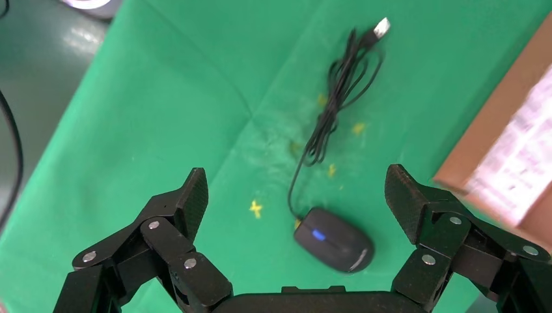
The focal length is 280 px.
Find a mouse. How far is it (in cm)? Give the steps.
Position in the image: (327, 235)
Edge pixels: (322, 262), (347, 222)
Size in the image = √((347 − 322)² + (262 − 222)²) = 47 px
Actual size ≈ 5.8 cm
Depth = focal length × actual size / size in the image = 280 × 5.8 / 47 = 34.6 cm
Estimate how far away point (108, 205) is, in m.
0.303
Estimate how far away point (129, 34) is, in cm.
26.4
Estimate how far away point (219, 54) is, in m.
0.282
